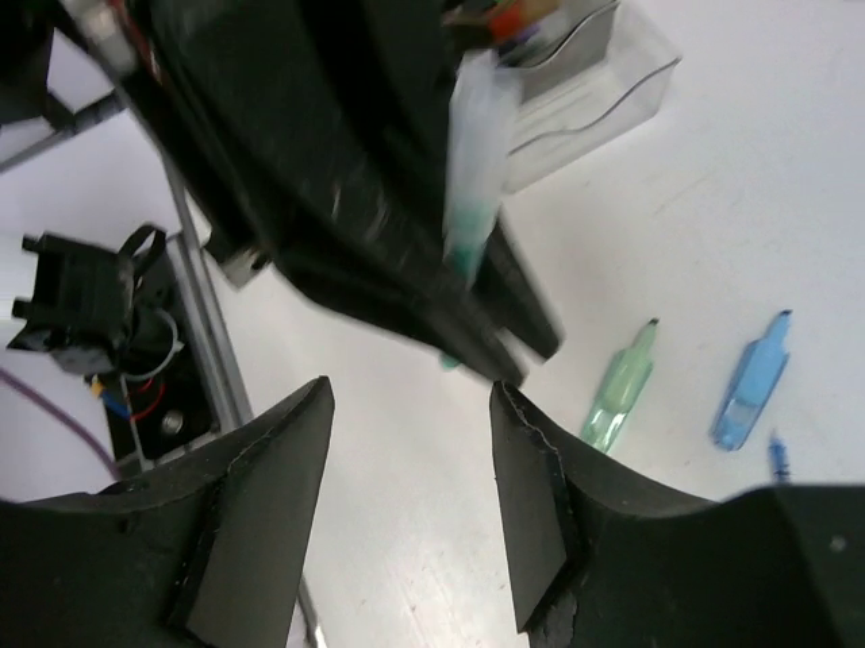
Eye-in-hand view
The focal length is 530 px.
The off-center distance of the blue pen at <761, 365> from the gripper centerline is 24.1 centimeters right.
Along the gripper's pointing direction, the blue pen at <761, 365> lies ahead of the fingertips by 13.9 centimeters.
